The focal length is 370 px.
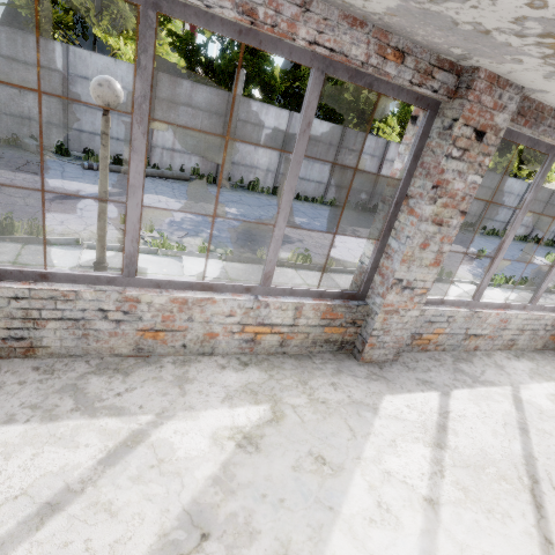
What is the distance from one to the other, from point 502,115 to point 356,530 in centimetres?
378

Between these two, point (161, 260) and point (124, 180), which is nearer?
point (161, 260)

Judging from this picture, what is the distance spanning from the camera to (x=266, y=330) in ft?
13.1

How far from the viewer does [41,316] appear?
125 inches

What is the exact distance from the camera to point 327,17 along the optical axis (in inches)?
112

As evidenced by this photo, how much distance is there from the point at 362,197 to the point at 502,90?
58.4 ft

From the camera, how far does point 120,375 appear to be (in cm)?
337

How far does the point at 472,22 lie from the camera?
2283mm

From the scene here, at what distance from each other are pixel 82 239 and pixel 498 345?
8.56 metres

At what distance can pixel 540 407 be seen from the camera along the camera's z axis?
4.45 m

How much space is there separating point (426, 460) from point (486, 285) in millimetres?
2828

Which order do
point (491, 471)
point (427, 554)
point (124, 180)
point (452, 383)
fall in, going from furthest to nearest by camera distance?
point (124, 180) → point (452, 383) → point (491, 471) → point (427, 554)

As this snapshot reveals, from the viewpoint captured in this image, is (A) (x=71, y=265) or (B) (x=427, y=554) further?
(A) (x=71, y=265)

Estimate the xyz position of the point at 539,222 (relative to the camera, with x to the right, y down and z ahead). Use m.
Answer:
(19.20, -3.97, 26.28)

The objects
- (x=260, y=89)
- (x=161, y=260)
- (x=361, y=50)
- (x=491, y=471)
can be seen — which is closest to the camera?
(x=361, y=50)

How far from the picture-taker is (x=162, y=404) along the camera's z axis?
10.4 ft

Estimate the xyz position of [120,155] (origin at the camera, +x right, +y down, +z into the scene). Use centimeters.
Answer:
(-620, -482, 1541)

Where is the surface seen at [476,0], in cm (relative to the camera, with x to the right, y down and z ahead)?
(106, -145, 197)

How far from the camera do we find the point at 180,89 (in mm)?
15777

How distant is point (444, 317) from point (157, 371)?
12.0ft

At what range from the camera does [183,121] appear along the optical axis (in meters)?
16.3

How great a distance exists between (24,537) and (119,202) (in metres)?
10.6

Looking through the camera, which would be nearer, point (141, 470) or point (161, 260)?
point (141, 470)
